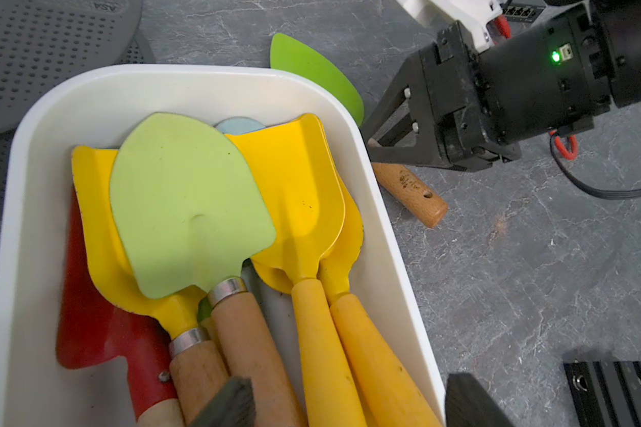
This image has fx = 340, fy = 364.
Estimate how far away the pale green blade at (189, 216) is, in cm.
17.8
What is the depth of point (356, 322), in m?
0.175
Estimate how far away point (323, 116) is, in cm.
22.1
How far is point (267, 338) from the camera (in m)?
0.167
